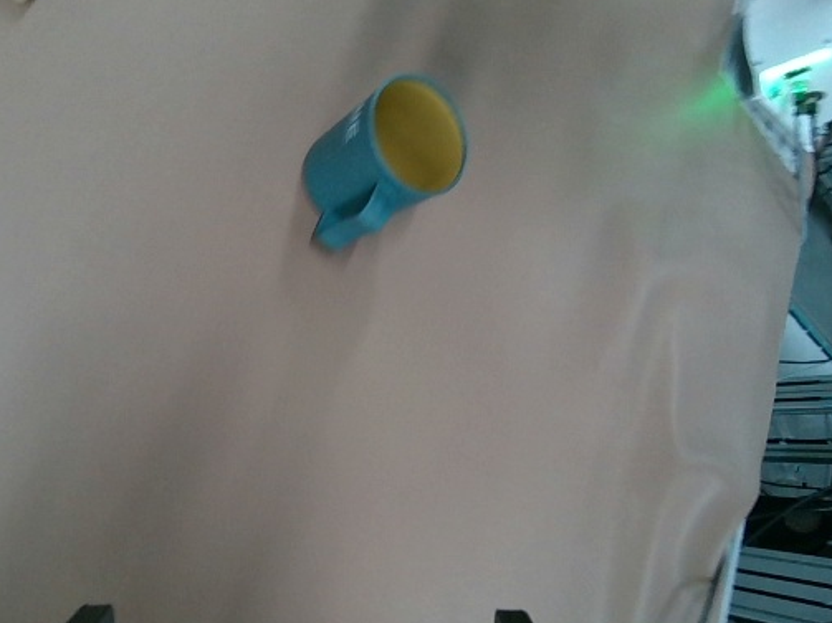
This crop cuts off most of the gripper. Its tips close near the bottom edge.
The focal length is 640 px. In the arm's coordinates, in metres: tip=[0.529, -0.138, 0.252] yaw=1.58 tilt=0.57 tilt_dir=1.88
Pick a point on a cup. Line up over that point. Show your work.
Cup: pixel (381, 159)
Where the gripper would land: (105, 509)
Gap right in the image ≈ 0.146 m
Gap up in the image ≈ 0.216 m
Image right, in the arm's axes = (cos(yaw), sin(yaw)) = (cos(1.58), sin(1.58)) = (-0.009, 1.000)
Image up, in the arm's axes = (-sin(yaw), cos(yaw)) = (-1.000, -0.009)
Move = gap right × image right + gap up × image up = 0.146 × (-0.009, 1.000) + 0.216 × (-1.000, -0.009) = (-0.217, 0.144) m
Target = tip + move = (0.529, -0.138) + (-0.217, 0.144) = (0.312, 0.006) m
Length of the move = √((-0.217)² + 0.144²) = 0.260 m
Already lined up (within 0.02 m)? 0.260 ≥ 0.02, so no
